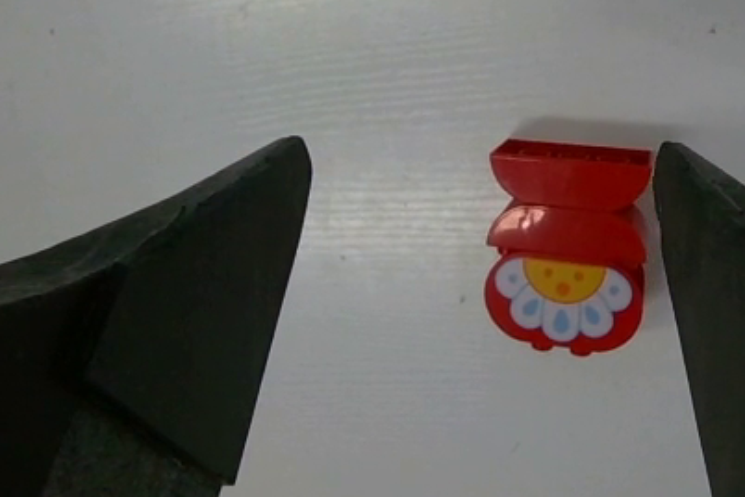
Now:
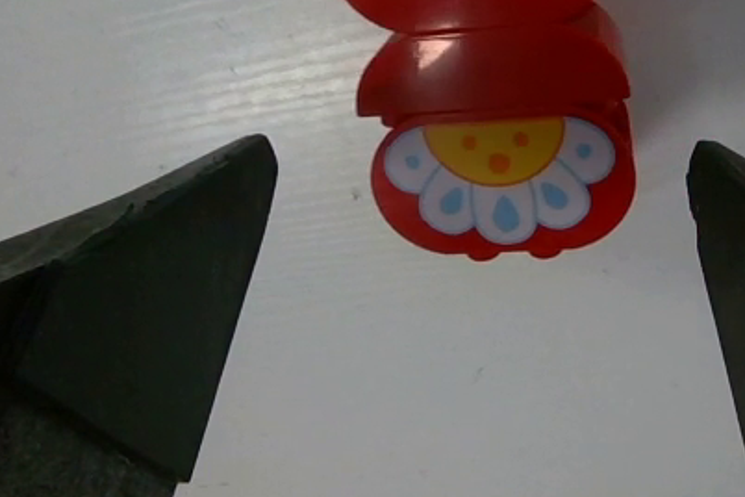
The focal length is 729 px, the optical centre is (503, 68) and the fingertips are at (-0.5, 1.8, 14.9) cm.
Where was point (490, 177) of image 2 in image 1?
[556, 296]
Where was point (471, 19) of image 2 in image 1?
[562, 201]
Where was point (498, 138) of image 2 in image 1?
[566, 273]
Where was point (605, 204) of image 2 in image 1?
[621, 326]
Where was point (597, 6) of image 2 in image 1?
[635, 207]
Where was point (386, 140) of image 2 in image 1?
[499, 262]
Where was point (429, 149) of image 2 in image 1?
[524, 272]
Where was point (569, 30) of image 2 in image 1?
[616, 218]
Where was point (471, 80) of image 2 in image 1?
[557, 236]
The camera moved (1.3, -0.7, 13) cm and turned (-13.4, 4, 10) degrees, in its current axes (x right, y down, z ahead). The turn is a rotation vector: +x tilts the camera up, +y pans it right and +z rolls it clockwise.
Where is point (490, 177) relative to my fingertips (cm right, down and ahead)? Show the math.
In image 1: (556, 296)
Lens distortion: small
With the camera's turn undone = (556, 296) rotated by (13.4, -4, -10) degrees = (526, 111)
Disparity in y = 111 - 177 = -66 px
Pixels from centre = 111 - 68 = 43 px
Depth = (focal length * move down - pixels from centre * move ahead) / disparity = (729 * (-0.7) - 43 * 13) / (-66) = (-510.3 - 559) / (-66) = -1069.3 / (-66) = 16.2 cm
Right of the camera = (x - centre x) * depth / focal length = (490 - 503) * 16.2 / 729 = -0.3 cm
Down from the camera = (y - centre y) * depth / focal length = (177 - 68) * 16.2 / 729 = 2.4 cm
Offset = (right, down, depth) - fingertips = (-0.3, 2.4, 16.2) - (-0.5, 1.8, 14.9) = (0.2, 0.6, 1.3) cm
Between the fingers? maybe
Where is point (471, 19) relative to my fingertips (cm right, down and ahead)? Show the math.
In image 1: (562, 201)
Lens distortion: small
With the camera's turn undone = (562, 201) rotated by (13.4, -4, -10) degrees = (518, 22)
Disparity in x = 518 - 471 = 47 px
Pixels from centre = 518 - 503 = 15 px
Depth = (focal length * move right - pixels from centre * move ahead) / disparity = (729 * 1.3 - 15 * 13) / 47 = (947.7 - 195) / 47 = 752.7 / 47 = 16.0 cm
Right of the camera = (x - centre x) * depth / focal length = (471 - 503) * 16.0 / 729 = -0.7 cm
Down from the camera = (y - centre y) * depth / focal length = (19 - 68) * 16.0 / 729 = -1.1 cm
Offset = (right, down, depth) - fingertips = (-0.7, -1.1, 16.0) - (-0.5, 1.8, 14.9) = (-0.2, -2.9, 1.1) cm
Between the fingers? no
